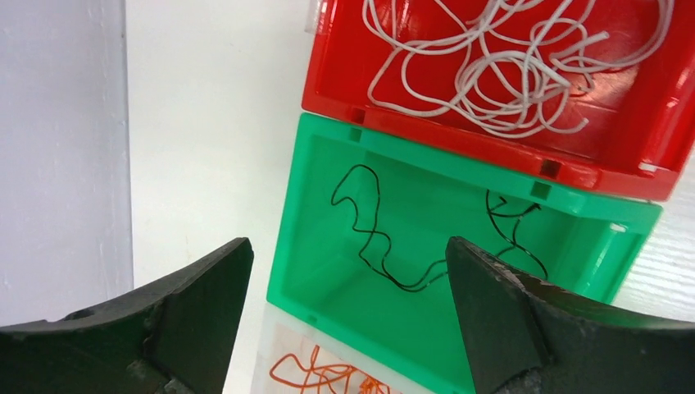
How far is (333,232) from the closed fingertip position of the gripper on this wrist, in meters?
0.10

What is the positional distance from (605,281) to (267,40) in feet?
0.91

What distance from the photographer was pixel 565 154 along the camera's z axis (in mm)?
197

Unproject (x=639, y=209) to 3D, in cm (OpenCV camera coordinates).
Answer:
(13.0, 0.5, 15.9)

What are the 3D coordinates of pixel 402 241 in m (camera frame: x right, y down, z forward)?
(0.036, 0.032, 0.258)

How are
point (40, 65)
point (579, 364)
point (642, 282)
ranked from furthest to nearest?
point (40, 65), point (642, 282), point (579, 364)

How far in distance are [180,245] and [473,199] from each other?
29.8 centimetres

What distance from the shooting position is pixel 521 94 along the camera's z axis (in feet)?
0.64

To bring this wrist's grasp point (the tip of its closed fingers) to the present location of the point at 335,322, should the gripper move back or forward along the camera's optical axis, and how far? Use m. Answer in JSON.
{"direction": "forward", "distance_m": 0.054}

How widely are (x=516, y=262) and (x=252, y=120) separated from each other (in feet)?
0.76

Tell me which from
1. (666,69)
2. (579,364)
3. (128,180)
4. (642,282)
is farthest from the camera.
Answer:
(128,180)

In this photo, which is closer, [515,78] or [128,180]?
[515,78]

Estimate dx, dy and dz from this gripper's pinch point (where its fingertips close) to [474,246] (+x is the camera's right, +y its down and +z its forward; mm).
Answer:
(45, -2, -25)

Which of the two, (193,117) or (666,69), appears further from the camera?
(193,117)

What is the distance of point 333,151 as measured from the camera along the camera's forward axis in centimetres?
21.2

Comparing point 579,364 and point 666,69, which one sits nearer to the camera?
point 579,364

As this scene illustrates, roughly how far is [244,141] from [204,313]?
231 mm

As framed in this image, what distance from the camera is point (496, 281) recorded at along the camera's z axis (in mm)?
97

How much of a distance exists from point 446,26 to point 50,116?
0.37m

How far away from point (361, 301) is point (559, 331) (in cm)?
16.9

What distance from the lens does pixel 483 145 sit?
153 mm

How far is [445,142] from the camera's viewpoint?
0.16 m

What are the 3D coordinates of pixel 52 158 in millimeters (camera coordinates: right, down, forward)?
(-295, -39, 344)

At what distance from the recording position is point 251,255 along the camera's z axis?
14.7 cm

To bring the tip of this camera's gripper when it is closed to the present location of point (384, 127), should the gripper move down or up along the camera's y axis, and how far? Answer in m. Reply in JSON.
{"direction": "up", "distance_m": 0.052}

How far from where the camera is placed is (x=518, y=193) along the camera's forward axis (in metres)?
0.15

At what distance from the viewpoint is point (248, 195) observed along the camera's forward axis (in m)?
0.32
